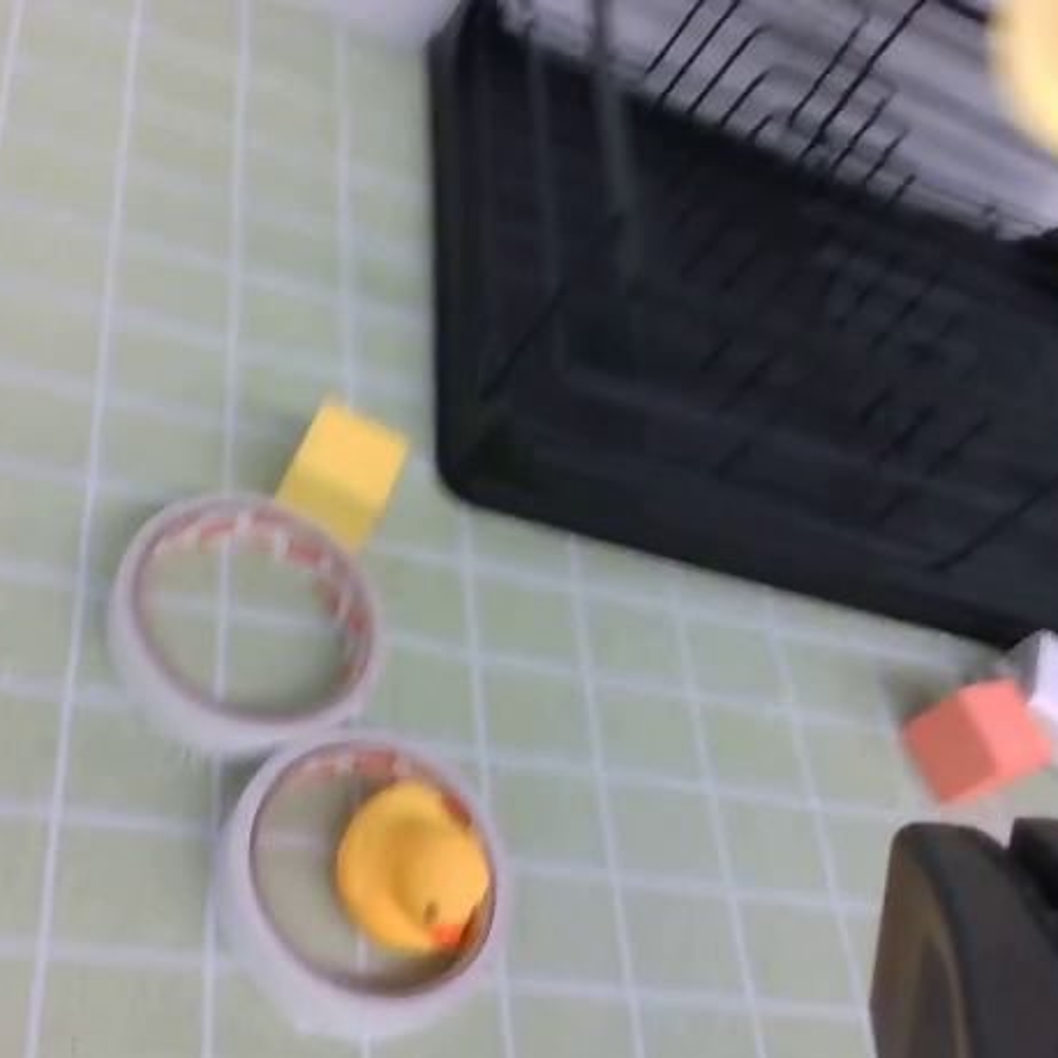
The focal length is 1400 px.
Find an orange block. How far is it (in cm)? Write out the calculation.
Position in the image: (980, 738)
Edges: (922, 768), (1031, 713)
Size in the image = sqrt((1031 - 922)^2 + (768 - 713)^2) = 122 px
Real size: about 4.8 cm
Depth = focal length * real size / size in the image = 1400 * 4.8 / 122 = 55.1 cm
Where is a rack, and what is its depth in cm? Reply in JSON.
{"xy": [687, 359], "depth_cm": 65.0}
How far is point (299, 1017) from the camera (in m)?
0.41
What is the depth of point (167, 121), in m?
0.60
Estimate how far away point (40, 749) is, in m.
0.42
